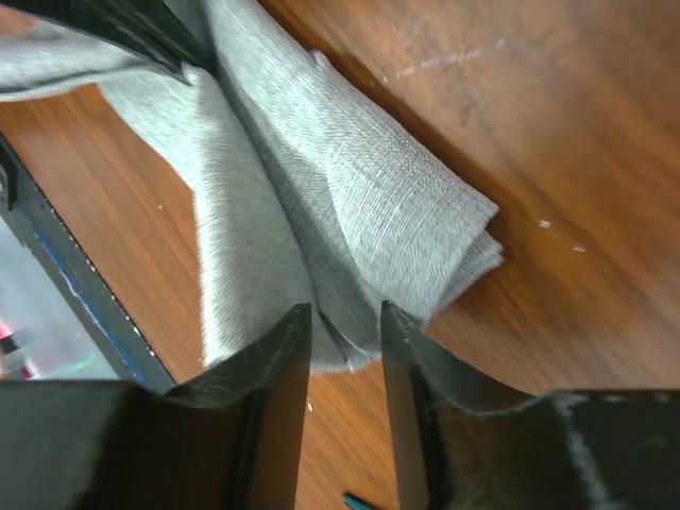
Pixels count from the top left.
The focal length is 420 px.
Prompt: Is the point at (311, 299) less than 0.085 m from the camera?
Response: no

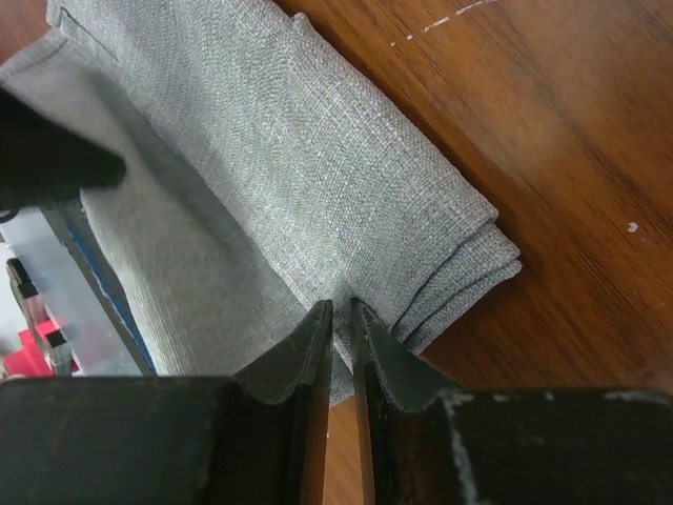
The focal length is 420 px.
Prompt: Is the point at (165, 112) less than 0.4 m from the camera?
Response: yes

